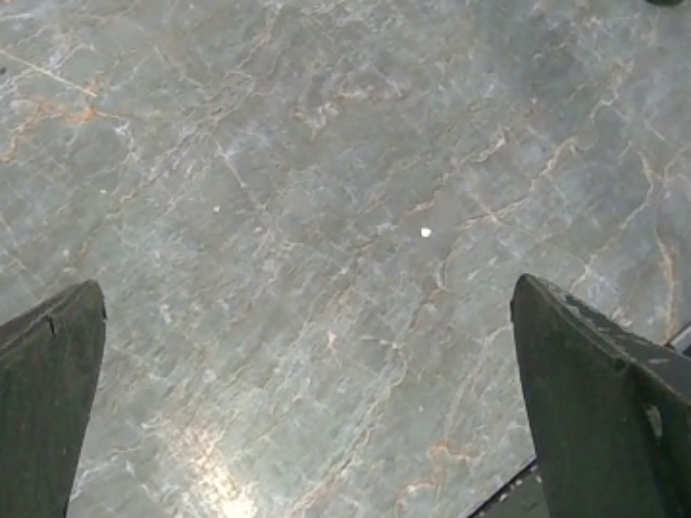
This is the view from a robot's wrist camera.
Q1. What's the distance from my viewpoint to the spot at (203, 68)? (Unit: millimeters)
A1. It's about 445 mm away.

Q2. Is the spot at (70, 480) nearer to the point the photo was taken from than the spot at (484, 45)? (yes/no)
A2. Yes.

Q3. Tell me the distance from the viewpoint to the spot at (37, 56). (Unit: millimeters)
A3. Estimated at 401 mm.

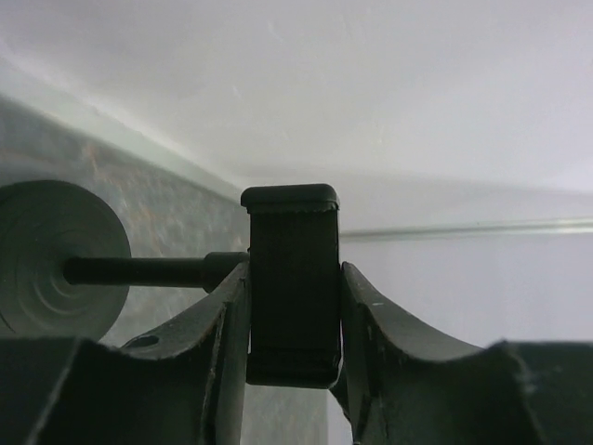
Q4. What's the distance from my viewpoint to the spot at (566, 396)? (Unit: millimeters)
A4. It's about 31 mm away.

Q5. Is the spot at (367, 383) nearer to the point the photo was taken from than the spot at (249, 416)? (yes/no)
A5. Yes.

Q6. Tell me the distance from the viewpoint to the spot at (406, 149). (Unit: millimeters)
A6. Estimated at 378 mm.

